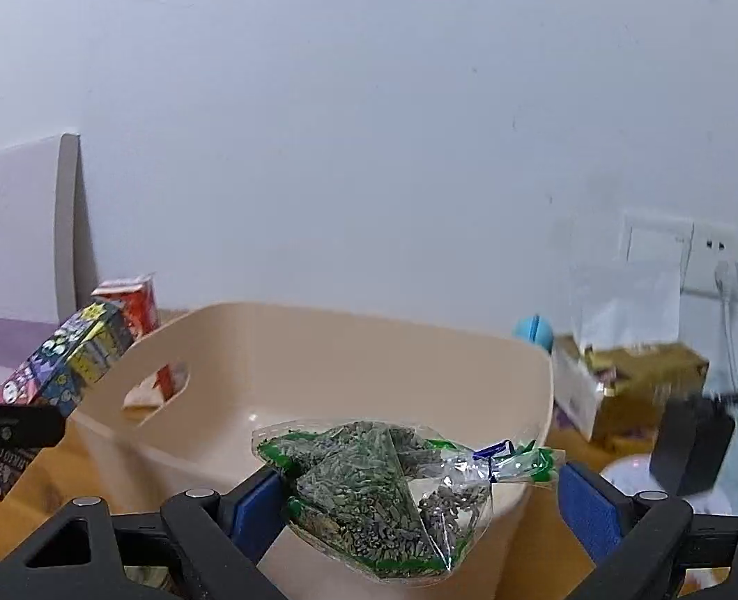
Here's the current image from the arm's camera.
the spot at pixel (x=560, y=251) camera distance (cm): 58
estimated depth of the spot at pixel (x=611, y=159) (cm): 53
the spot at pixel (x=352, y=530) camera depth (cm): 12
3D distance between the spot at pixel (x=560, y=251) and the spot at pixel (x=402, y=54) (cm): 30
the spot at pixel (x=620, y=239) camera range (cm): 56
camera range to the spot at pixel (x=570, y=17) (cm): 49
